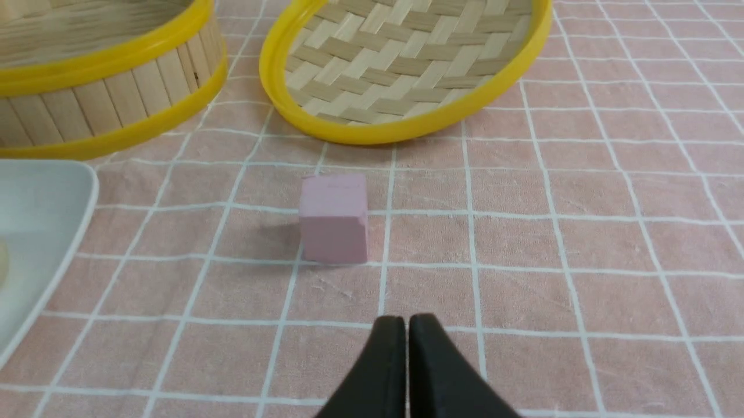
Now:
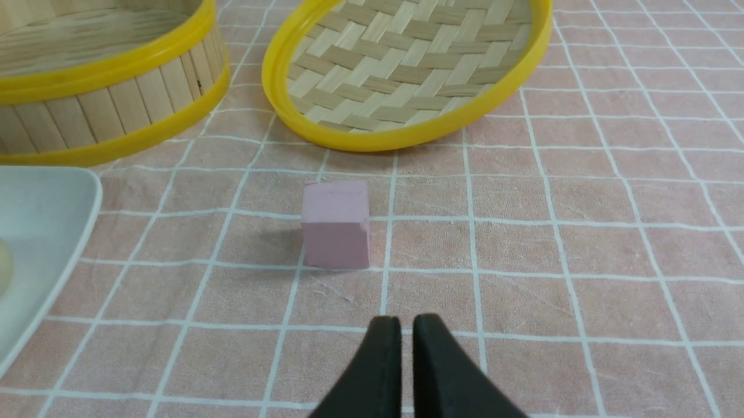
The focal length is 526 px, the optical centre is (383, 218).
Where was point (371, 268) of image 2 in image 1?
[369, 263]
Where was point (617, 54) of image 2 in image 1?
[618, 46]
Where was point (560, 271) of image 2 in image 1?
[559, 266]
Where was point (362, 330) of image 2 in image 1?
[362, 326]
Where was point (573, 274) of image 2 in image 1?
[573, 269]
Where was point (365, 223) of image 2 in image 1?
[363, 217]
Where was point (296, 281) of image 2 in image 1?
[294, 276]
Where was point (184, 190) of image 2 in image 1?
[181, 184]
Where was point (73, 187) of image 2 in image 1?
[69, 181]
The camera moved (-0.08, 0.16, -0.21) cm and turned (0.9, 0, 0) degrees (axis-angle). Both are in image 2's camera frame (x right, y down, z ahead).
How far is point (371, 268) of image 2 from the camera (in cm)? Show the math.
Same point in image 1: (369, 263)
Lens distortion: small
Corrected for the turn = (369, 263) rotated by (-0.9, 0, 0) degrees = (369, 271)
Disparity in y = 271 - 268 = 3 px, too small to triangulate
Estimated depth ≈ 29.0 cm
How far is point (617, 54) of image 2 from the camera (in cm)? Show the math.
Same point in image 1: (618, 46)
Lens distortion: small
Corrected for the turn = (618, 46) rotated by (-0.9, 0, 0) degrees = (617, 55)
Disparity in y = 55 - 54 = 1 px, too small to triangulate
Estimated depth ≈ 47.1 cm
